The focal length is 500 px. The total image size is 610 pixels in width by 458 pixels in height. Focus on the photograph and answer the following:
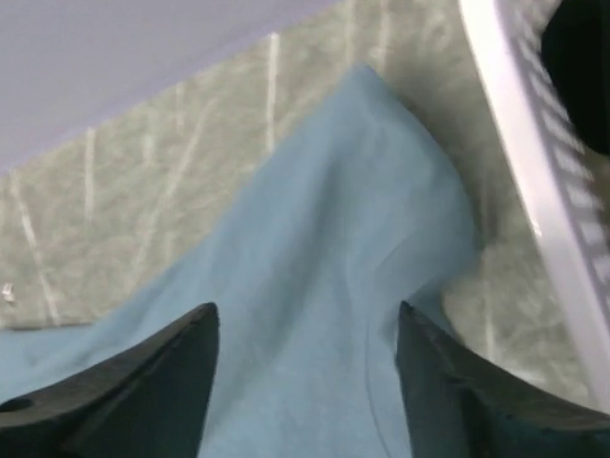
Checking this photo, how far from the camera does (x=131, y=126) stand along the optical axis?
0.325 m

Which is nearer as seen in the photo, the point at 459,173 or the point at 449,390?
the point at 449,390

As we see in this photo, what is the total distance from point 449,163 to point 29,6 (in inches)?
7.76

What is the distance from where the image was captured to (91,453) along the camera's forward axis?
0.069m

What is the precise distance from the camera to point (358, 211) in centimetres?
24.8

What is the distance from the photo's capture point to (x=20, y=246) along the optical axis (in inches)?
15.03

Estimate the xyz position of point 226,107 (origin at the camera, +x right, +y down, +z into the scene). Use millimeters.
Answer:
(-44, -69, 288)

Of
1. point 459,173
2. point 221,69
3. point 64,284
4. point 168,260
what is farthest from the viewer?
point 64,284

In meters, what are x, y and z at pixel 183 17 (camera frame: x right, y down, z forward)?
(-0.060, -0.105, 0.254)

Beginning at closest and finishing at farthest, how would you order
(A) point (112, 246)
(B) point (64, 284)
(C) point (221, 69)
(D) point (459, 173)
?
(D) point (459, 173)
(C) point (221, 69)
(A) point (112, 246)
(B) point (64, 284)

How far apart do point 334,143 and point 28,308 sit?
0.912ft

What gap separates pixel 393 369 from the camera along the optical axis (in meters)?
0.240

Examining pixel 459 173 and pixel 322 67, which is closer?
pixel 459 173

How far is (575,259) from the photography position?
12.6 cm

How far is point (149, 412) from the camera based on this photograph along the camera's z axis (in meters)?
0.091

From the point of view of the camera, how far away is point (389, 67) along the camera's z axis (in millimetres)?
241

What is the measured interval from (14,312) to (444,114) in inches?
13.76

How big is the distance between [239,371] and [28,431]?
0.235 meters

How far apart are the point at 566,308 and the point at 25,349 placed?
0.386 meters

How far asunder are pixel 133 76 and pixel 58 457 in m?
0.274

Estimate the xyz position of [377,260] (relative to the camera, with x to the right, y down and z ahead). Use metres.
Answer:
(0.036, 0.016, 0.244)

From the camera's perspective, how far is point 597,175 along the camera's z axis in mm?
186

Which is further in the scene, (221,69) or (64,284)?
(64,284)
